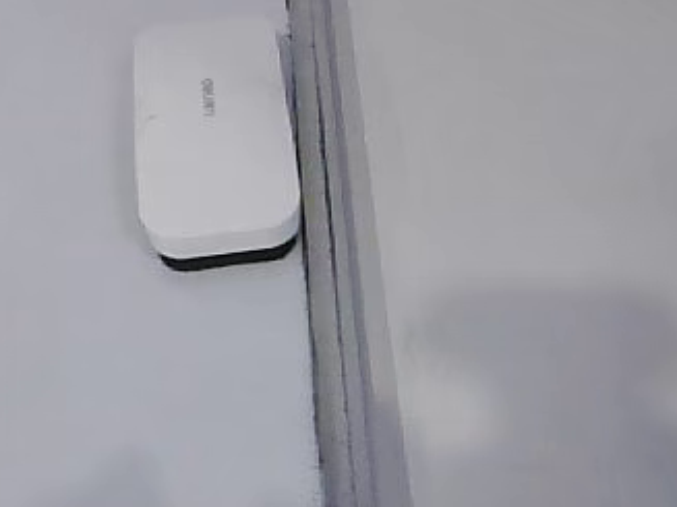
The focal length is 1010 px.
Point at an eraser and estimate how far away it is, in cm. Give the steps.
Location: (214, 133)
Edges: (134, 150), (293, 137)
Span in the image = √((293 - 134)² + (150 - 137)²) = 160 px
Actual span ≈ 6.2 cm
Depth = focal length × actual span / span in the image = 1010 × 6.2 / 160 = 39.1 cm
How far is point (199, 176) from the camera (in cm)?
38.6
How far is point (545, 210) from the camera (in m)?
0.427
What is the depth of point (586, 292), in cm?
40.0
